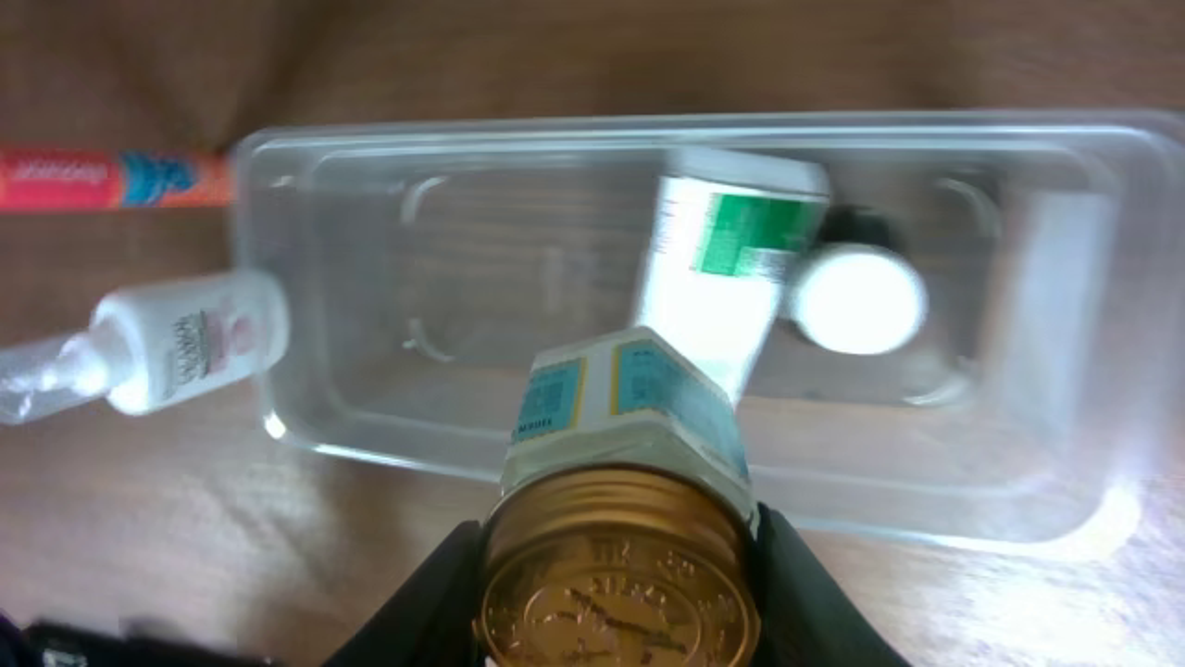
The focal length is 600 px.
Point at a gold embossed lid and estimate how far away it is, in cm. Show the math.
Pixel: (615, 553)
Edge pixels: (486, 567), (741, 567)
Size in pixels = 741 - 486 = 255 px
Physical size ≈ 3.3 cm
Distance = focal length * physical size / size in pixels = 600 * 3.3 / 255 = 7.8 cm
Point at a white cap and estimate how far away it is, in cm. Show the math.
Pixel: (858, 289)
Edge pixels: (852, 353), (861, 244)
Size in pixels = sqrt((861 - 852)^2 + (353 - 244)^2) = 109 px
Physical size ≈ 3.1 cm
Distance = focal length * physical size / size in pixels = 600 * 3.1 / 109 = 17.1 cm
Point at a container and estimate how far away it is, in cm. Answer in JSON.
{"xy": [447, 234], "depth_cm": 32.9}
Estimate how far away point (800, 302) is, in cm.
17.8
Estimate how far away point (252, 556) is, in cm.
42.7
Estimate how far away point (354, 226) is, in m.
0.34
